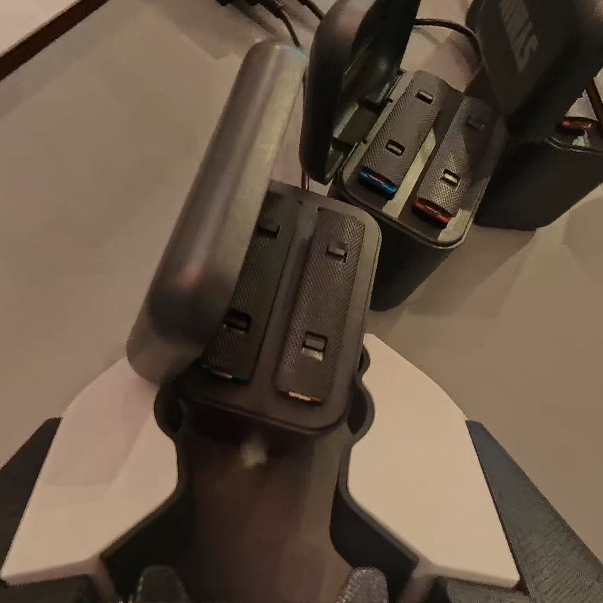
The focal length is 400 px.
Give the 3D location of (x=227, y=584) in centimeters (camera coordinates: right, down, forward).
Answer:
(-2.4, 9.3, 11.3)

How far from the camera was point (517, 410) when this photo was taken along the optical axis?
17.1 cm

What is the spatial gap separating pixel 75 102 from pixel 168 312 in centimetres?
18.1

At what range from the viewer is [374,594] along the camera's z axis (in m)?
0.052

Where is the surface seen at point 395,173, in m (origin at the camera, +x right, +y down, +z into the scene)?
(0.029, -0.039, 0.139)

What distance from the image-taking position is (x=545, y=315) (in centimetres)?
19.9

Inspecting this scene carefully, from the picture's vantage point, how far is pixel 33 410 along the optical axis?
125mm

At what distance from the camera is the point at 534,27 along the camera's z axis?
0.516ft

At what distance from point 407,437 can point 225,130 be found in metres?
0.072

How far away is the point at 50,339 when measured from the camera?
5.44 inches

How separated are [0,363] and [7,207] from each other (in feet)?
0.221

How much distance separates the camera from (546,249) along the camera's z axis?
0.220 metres

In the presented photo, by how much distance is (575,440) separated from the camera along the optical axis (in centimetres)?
17.0

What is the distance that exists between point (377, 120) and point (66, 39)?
0.554 feet

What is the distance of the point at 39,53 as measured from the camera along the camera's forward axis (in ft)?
0.668

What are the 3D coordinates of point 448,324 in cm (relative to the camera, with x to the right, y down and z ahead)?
(6.4, 1.3, 18.4)
